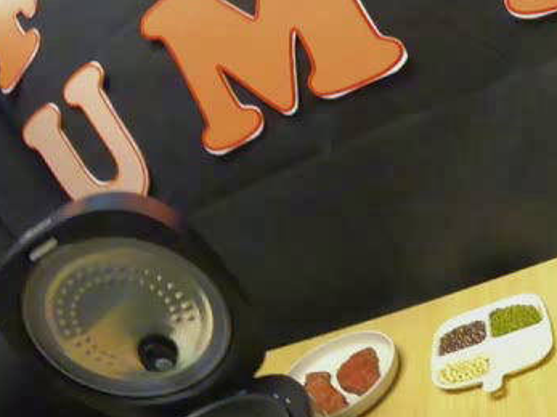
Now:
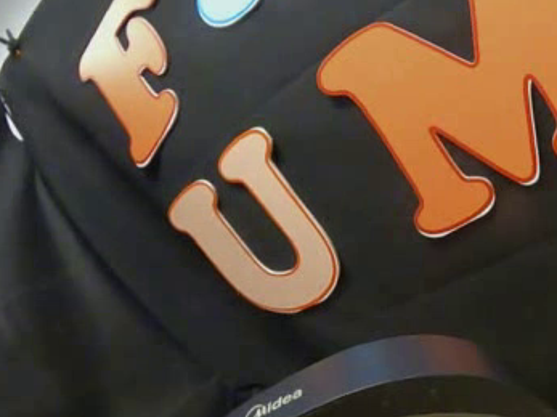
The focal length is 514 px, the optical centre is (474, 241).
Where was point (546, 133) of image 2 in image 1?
[304, 74]
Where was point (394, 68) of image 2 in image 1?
[195, 19]
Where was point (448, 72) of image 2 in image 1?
[234, 24]
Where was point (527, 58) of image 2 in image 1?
[294, 15]
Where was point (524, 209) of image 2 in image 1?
[287, 134]
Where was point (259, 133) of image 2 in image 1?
[94, 67]
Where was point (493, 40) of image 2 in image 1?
[270, 0]
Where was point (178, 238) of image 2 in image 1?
[29, 153]
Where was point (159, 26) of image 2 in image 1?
out of view
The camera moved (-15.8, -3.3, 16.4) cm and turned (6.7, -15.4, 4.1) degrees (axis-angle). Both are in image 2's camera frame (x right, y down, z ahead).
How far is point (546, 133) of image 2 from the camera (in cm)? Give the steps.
In image 1: (304, 74)
Lens distortion: too large to triangulate
Depth ≈ 61.0 cm
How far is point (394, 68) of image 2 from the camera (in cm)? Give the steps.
In image 1: (195, 19)
Lens distortion: too large to triangulate
Depth ≈ 62.0 cm
